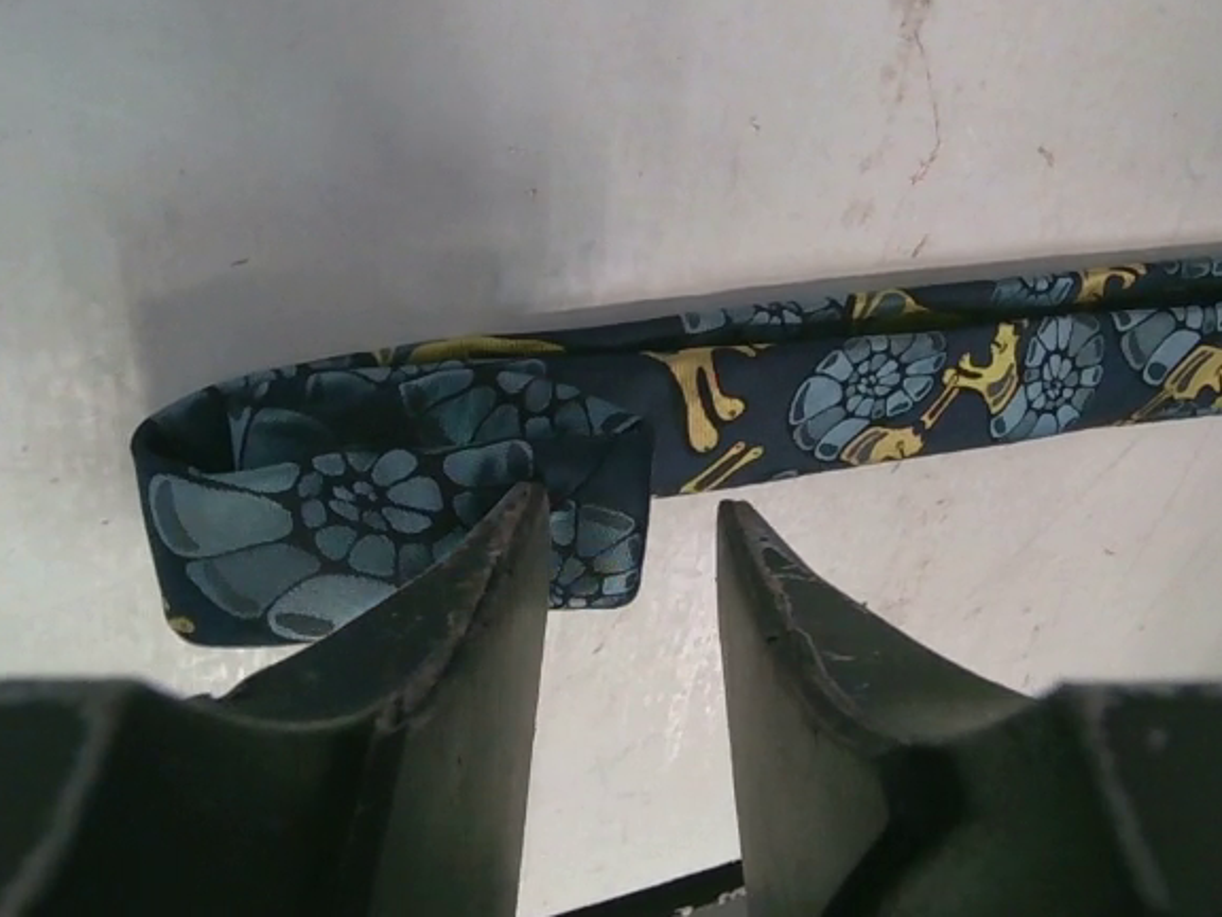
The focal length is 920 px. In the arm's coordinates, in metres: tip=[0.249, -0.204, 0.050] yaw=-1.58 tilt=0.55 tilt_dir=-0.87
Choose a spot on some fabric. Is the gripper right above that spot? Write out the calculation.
Fabric: pixel (325, 470)
Going straight down, the gripper lands at: (585, 463)
Offset right in the image ≈ -0.043 m
Offset up in the image ≈ 0.009 m
Image right, in the arm's axes = (cos(yaw), sin(yaw)) = (cos(-1.58), sin(-1.58)) = (-0.009, -1.000)
Image up, in the arm's axes = (-sin(yaw), cos(yaw)) = (1.000, -0.009)
Move = offset right · image right + offset up · image up = -0.043 · (-0.009, -1.000) + 0.009 · (1.000, -0.009) = (0.009, 0.043) m
Target = tip + move = (0.249, -0.204) + (0.009, 0.043) = (0.258, -0.161) m
Length of the move = √(0.009² + 0.043²) = 0.044 m
Lined up (within 0.02 m)? 0.044 ≥ 0.02, so no
